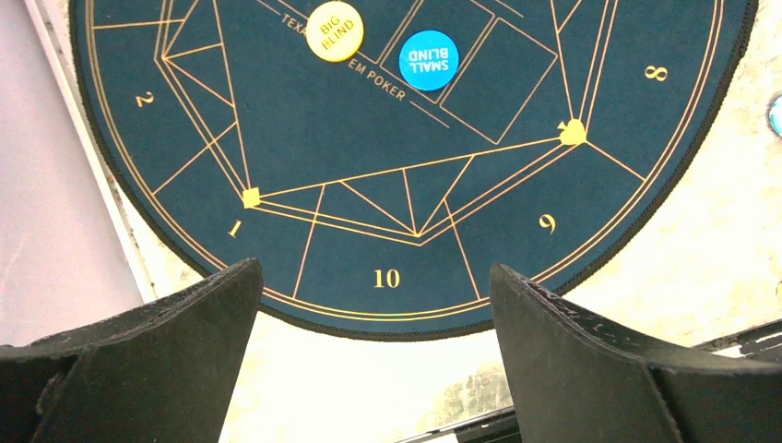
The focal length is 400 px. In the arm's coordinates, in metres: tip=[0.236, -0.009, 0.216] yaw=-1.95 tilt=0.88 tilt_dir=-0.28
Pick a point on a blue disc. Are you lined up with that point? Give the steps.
Blue disc: pixel (430, 54)
Spot straight below the gripper: (409, 240)
Offset right in the image ≈ 0.016 m
Offset up in the image ≈ 0.160 m
Image right, in the arm's axes = (cos(yaw), sin(yaw)) = (cos(-1.95), sin(-1.95)) = (-0.370, -0.929)
Image up, in the arm's axes = (-sin(yaw), cos(yaw)) = (0.929, -0.370)
Move = offset right × image right + offset up × image up = 0.016 × (-0.370, -0.929) + 0.160 × (0.929, -0.370) = (0.143, -0.074) m
Target = tip + move = (0.236, -0.009) + (0.143, -0.074) = (0.379, -0.083) m
Length of the move = √(0.143² + (-0.074)²) = 0.161 m
Lined up (within 0.02 m)? 0.161 ≥ 0.02, so no
